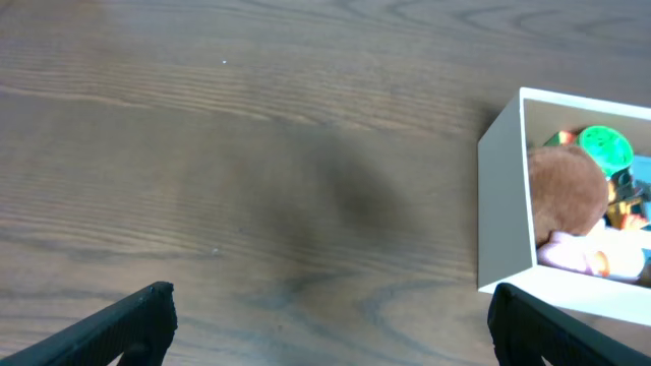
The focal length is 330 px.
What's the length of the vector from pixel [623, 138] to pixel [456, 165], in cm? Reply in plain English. The Euclidean distance from pixel [623, 138] to pixel [456, 165] measures 16.3 cm.
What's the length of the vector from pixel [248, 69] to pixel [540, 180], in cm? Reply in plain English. The Euclidean distance from pixel [248, 69] to pixel [540, 180] measures 38.3 cm.
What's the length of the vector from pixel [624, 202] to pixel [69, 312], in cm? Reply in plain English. The Euclidean distance from pixel [624, 202] to pixel [69, 312] measures 55.6 cm.
